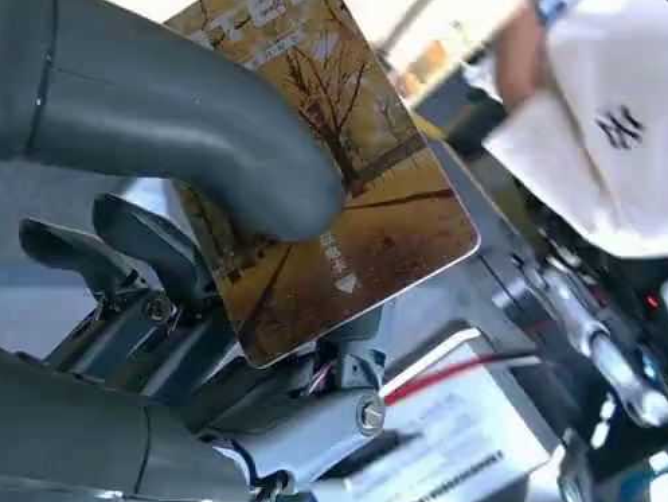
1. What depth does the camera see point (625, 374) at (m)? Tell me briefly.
Somewhere near 1.83 m.
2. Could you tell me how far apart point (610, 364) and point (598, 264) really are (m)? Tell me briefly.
Best guess: 0.34 m.
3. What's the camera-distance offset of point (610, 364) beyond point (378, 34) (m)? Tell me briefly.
Roughly 1.31 m farther from the camera.
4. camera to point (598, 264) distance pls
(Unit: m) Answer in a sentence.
I'd estimate 1.97 m.
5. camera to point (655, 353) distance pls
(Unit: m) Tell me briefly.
1.87 m from the camera.
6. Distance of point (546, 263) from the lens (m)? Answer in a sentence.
That's 2.01 m.
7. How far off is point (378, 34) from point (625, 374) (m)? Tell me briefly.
About 1.66 m.
